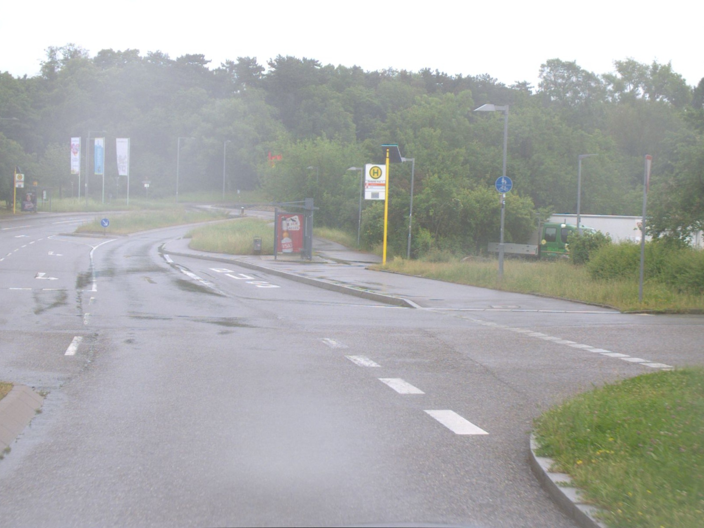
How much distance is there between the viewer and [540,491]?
8915 mm

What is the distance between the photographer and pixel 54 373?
53.9ft

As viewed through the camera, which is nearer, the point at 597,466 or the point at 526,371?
the point at 597,466

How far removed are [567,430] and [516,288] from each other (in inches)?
1018

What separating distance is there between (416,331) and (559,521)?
15.2 metres

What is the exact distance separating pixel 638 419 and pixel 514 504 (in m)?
2.34

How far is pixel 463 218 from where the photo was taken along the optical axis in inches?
2668

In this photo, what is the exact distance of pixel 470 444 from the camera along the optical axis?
1105cm

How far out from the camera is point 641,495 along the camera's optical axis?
7.83 metres

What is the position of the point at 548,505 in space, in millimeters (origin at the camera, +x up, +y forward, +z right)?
(-1344, 8480, 1101)

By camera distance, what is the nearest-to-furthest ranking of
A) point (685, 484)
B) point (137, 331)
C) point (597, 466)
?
point (685, 484) → point (597, 466) → point (137, 331)

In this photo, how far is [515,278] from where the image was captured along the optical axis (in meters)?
37.1

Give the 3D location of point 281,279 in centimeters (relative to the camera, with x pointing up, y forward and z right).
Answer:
(-45, 4436, -206)

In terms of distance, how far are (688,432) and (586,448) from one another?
795 mm

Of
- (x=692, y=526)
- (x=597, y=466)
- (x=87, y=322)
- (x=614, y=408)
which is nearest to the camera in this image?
(x=692, y=526)

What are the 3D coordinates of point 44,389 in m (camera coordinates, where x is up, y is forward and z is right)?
(-1.21, 14.62, -2.99)

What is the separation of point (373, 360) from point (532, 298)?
14.9 meters

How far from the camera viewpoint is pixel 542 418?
12.8 meters

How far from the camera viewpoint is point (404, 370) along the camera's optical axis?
1704cm

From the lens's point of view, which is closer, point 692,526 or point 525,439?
point 692,526

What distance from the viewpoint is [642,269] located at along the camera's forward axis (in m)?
33.6

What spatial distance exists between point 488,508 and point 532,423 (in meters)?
3.82

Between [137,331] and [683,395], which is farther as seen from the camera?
[137,331]
